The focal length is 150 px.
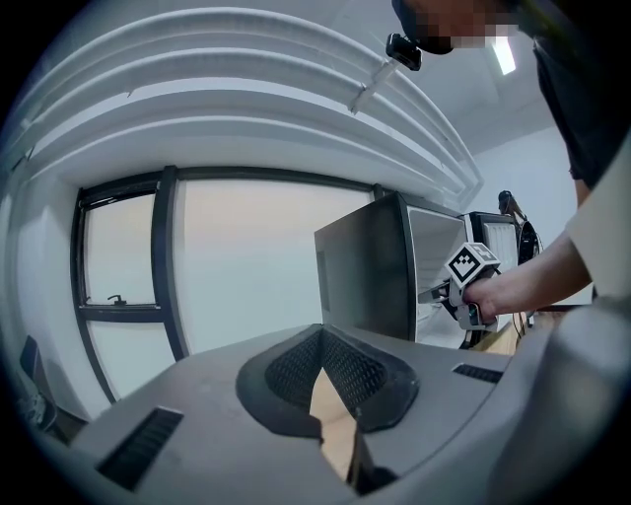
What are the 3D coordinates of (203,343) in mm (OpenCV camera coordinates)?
(-701, 566, 698)

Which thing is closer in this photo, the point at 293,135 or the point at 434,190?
the point at 293,135

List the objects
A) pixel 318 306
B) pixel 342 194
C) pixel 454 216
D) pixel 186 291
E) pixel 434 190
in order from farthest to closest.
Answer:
pixel 434 190 → pixel 342 194 → pixel 318 306 → pixel 186 291 → pixel 454 216

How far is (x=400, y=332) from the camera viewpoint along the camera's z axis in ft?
0.713

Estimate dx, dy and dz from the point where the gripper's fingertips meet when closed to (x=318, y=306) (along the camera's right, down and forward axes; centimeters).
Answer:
(0.1, 32.7, 89.6)

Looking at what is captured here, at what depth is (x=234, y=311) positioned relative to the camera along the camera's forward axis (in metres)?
0.795

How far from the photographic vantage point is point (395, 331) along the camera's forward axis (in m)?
0.227

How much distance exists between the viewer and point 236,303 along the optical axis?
31.70 inches

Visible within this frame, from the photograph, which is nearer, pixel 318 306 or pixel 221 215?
pixel 221 215

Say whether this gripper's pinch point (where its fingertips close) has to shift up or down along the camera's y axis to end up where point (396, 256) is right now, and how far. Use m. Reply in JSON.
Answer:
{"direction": "up", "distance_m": 0.045}

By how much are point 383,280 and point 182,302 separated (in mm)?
1045

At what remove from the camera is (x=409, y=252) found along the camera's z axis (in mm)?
212

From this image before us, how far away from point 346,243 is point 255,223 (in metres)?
0.739

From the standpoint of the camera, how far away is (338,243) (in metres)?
0.378

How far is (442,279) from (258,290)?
0.925 meters

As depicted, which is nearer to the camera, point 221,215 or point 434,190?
point 221,215

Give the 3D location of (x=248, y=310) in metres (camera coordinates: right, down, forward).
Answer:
(-0.419, 0.356, 0.829)

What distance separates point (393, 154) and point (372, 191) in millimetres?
399

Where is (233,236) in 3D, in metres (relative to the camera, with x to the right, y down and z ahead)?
(-0.517, -0.096, 0.839)

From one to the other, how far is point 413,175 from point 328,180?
2.894 ft

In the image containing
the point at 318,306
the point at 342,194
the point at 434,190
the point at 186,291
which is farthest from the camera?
the point at 434,190

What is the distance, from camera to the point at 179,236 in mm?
714

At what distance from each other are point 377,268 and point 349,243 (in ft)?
0.315

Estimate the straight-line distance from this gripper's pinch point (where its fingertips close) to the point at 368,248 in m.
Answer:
0.204

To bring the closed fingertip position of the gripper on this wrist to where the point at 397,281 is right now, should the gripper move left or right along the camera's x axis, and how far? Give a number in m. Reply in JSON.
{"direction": "right", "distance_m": 0.124}

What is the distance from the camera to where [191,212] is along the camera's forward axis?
0.751 metres

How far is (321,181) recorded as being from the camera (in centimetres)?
110.1
